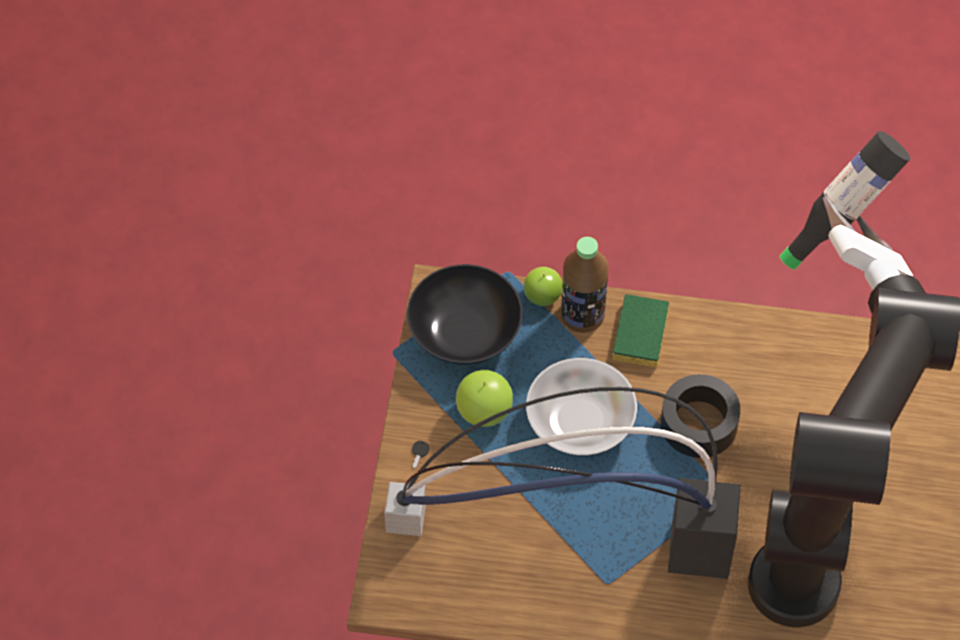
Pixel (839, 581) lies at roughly 3.35 m from the camera.
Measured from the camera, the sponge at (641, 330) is 3.58 m away.
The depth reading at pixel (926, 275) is 4.51 m.
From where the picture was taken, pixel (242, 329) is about 4.45 m away.
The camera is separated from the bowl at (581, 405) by 3.53 m.
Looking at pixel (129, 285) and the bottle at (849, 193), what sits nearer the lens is the bottle at (849, 193).
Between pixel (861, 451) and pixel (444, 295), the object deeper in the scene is pixel (444, 295).
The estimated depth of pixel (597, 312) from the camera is 3.56 m.
